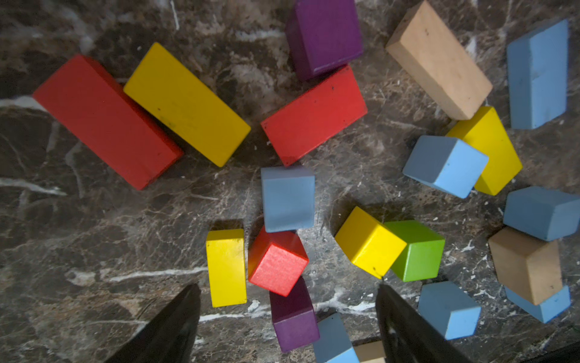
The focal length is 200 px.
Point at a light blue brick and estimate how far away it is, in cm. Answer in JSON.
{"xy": [287, 183], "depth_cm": 11.3}
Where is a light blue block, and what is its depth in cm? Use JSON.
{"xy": [446, 164], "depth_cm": 12.6}
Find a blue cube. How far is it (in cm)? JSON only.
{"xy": [450, 310], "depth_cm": 16.6}
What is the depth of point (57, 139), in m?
0.11
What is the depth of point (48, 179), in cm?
11.7
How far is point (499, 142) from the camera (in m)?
0.15
